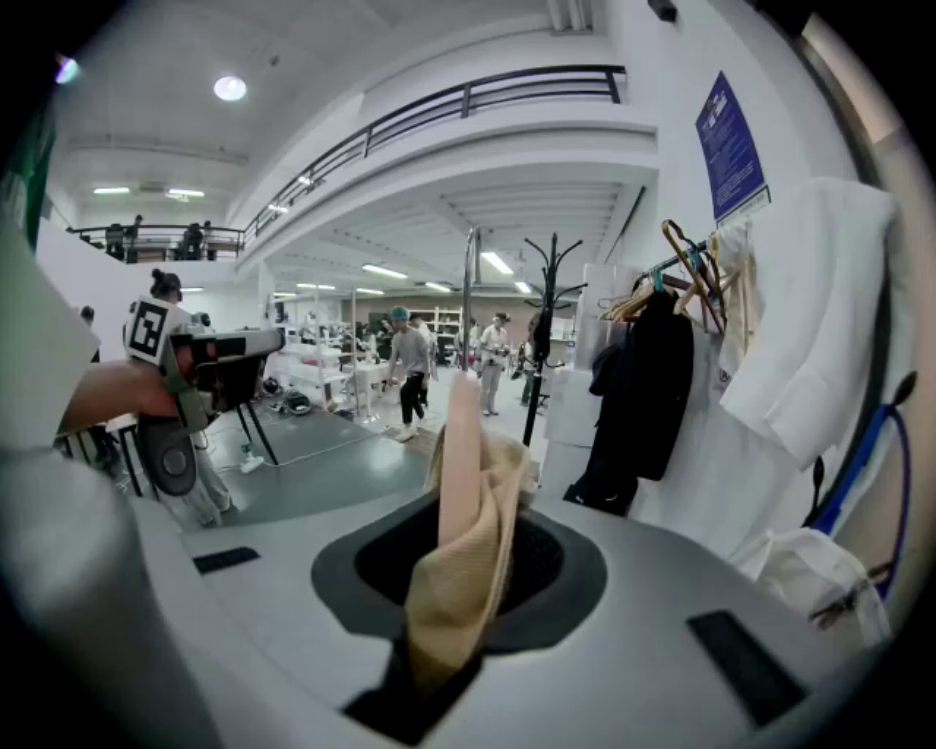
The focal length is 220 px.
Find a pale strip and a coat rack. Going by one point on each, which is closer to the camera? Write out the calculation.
Pale strip: pixel (461, 452), depth: about 8.0 cm
Coat rack: pixel (544, 337), depth: about 115.9 cm
Comparison: 8.0 < 115.9
Closer to the camera: pale strip
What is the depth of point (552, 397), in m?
1.38
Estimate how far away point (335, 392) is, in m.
3.28
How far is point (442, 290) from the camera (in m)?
5.02
